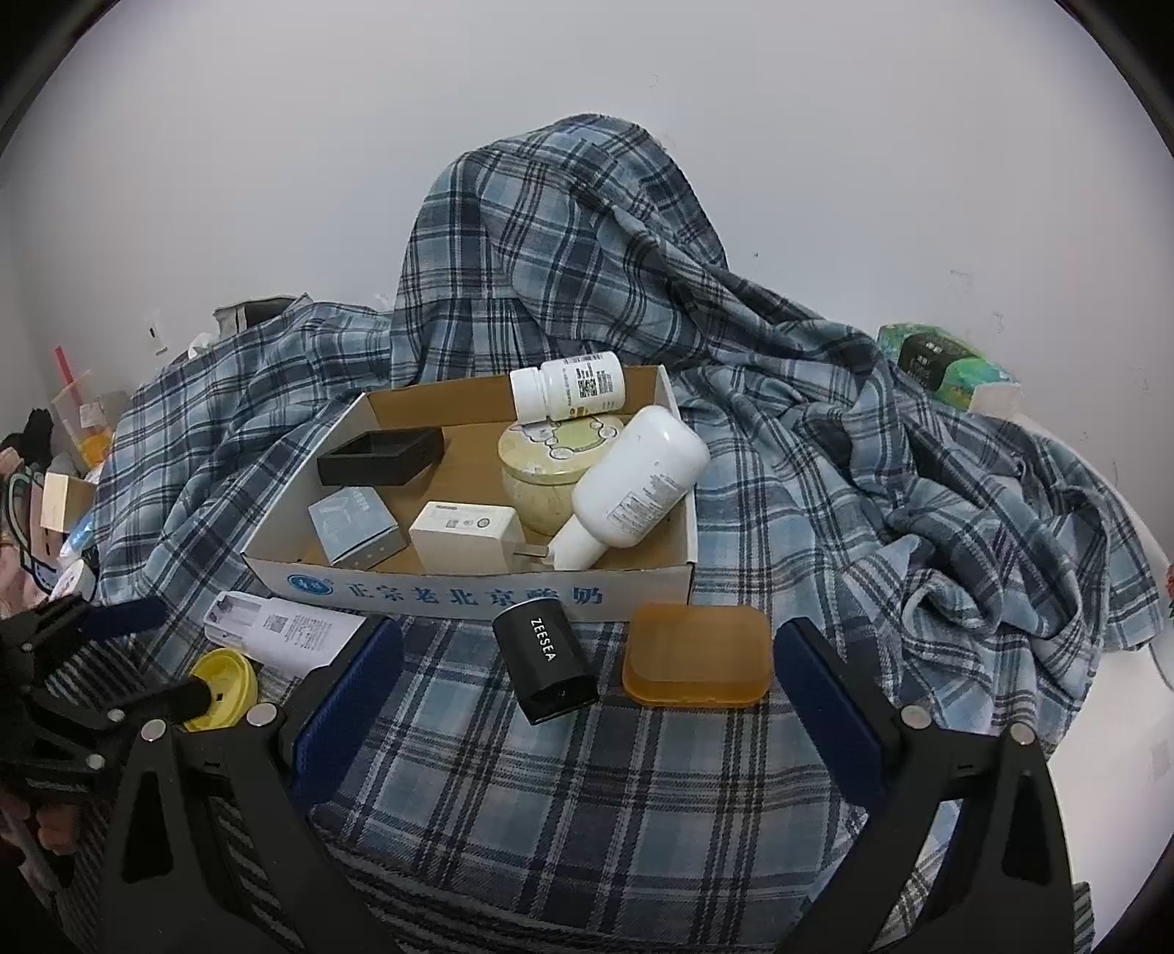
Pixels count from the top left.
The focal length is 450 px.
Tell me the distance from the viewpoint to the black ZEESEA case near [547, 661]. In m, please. Roughly 0.156 meters.
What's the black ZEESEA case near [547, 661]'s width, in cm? I'd estimate 2.9 centimeters.
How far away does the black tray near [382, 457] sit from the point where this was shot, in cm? Around 25.4 centimeters.
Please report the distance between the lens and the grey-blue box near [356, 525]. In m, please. Maybe 0.235 meters.
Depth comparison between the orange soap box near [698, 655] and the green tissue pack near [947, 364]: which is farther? The green tissue pack is the farther one.
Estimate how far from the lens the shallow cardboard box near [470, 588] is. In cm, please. That's 18.4 centimeters.
